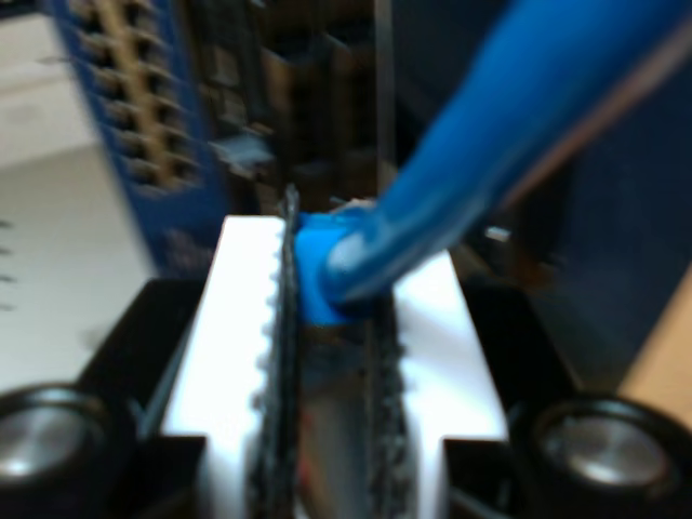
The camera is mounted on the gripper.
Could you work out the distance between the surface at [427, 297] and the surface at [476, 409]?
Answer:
The distance is about 2.1 cm.
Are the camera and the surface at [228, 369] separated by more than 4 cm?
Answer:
Yes.
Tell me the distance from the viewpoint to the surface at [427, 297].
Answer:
9.0 cm or so.
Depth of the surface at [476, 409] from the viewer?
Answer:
About 7.2 cm.
